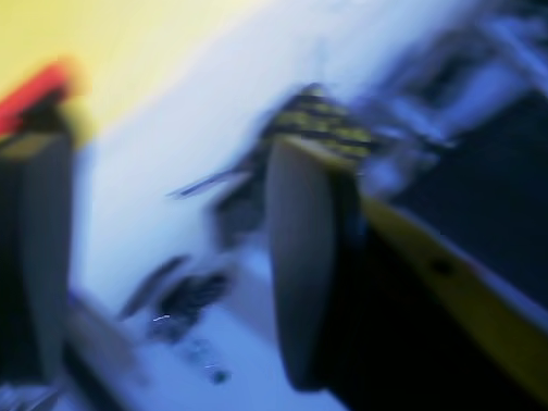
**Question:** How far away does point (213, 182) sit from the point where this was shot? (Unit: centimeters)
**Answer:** roughly 56.5 centimeters

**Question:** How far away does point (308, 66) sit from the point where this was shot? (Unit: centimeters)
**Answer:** roughly 50.3 centimeters

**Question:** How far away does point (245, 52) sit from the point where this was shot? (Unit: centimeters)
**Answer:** roughly 37.9 centimeters

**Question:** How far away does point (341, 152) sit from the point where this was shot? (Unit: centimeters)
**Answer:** roughly 53.0 centimeters

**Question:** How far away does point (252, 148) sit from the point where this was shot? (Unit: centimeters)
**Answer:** roughly 57.4 centimeters

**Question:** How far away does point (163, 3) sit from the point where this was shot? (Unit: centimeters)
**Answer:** roughly 24.7 centimeters

